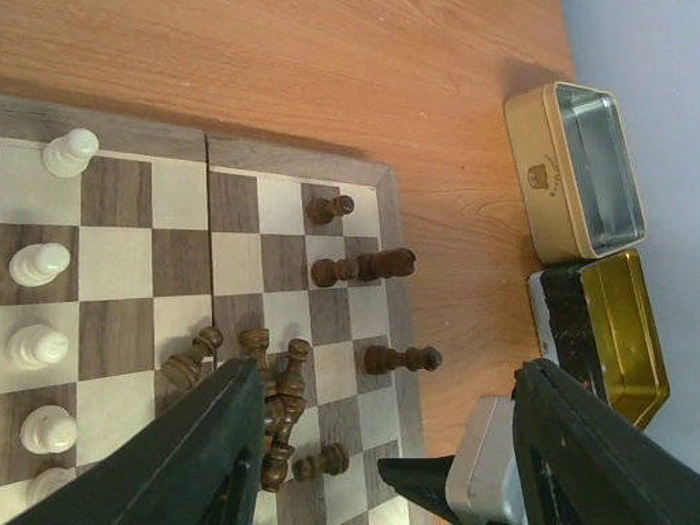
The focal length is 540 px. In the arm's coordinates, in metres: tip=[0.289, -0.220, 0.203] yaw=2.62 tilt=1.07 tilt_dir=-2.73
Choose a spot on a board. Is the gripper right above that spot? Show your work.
Board: at (142, 223)
Going straight down, the gripper lands at: (69, 392)
Gap right in the image ≈ 0.016 m
Gap up in the image ≈ 0.070 m
Image right, in the arm's axes = (cos(yaw), sin(yaw)) = (cos(2.62), sin(2.62)) = (-0.867, 0.498)
Image up, in the arm's axes = (-sin(yaw), cos(yaw)) = (-0.498, -0.867)
Move = gap right · image right + gap up · image up = 0.016 · (-0.867, 0.498) + 0.070 · (-0.498, -0.867) = (-0.049, -0.053) m
New position = tip + move = (0.289, -0.220) + (-0.049, -0.053) = (0.240, -0.273) m
Distance to move = √((-0.049)² + (-0.053)²) = 0.072 m
Lined up (within 0.02 m)? 0.072 ≥ 0.02, so no
